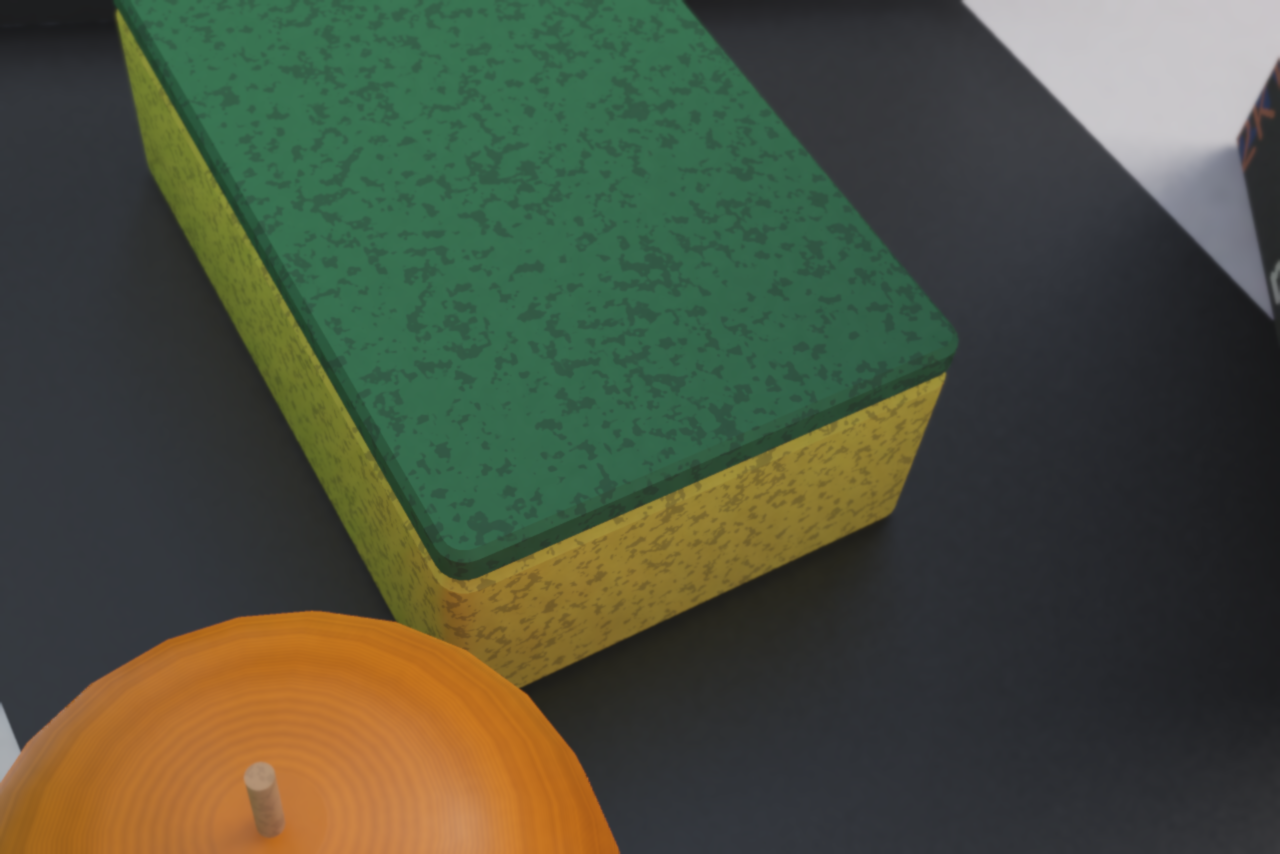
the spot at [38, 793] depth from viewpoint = 6.0 in.
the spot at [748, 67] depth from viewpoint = 11.8 in.
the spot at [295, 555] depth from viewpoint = 9.2 in.
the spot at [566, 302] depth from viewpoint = 8.3 in.
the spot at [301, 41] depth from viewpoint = 9.2 in.
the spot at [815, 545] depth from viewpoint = 9.4 in.
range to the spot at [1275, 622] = 9.5 in.
